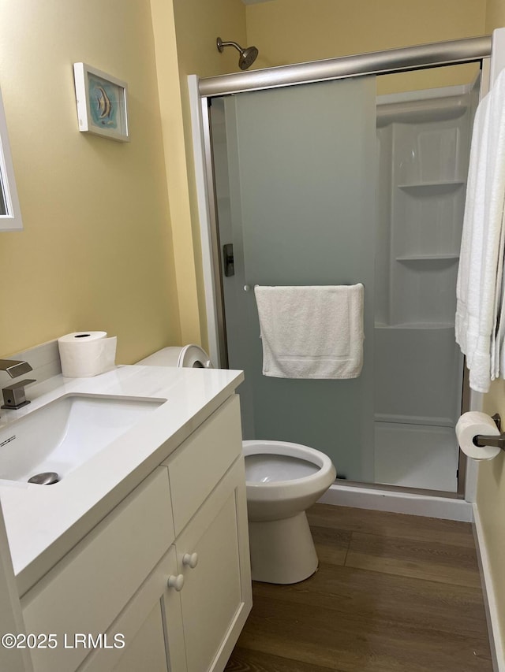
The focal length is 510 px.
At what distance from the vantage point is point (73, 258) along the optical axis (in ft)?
4.92

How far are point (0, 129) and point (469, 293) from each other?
1.22 metres

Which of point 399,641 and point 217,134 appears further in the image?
point 217,134

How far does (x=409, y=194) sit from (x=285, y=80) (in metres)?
1.24

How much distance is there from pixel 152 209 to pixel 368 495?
1487 millimetres

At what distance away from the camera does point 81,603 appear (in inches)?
29.4

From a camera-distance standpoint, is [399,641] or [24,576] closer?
[24,576]

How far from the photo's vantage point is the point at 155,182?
1.95 m

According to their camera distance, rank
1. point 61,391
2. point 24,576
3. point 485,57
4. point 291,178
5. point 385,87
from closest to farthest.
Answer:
1. point 24,576
2. point 61,391
3. point 485,57
4. point 291,178
5. point 385,87

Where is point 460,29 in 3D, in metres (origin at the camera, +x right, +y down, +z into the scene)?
(0.98, -1.45, 2.39)

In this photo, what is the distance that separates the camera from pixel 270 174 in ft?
6.80

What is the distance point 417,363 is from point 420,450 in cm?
54

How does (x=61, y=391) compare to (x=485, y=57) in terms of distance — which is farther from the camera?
(x=485, y=57)

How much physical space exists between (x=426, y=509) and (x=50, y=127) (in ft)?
6.44

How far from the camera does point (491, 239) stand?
121cm

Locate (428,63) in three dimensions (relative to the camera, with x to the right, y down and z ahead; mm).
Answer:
(610, -948, 1763)

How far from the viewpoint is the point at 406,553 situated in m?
1.91

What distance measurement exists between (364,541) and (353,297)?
0.96m

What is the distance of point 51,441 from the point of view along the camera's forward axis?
3.99 ft

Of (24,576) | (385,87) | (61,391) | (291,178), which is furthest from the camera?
(385,87)

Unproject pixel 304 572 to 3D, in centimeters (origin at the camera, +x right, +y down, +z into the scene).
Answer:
(18, 84, 179)

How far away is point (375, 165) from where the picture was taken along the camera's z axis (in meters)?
1.93

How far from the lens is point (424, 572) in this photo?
1802 millimetres
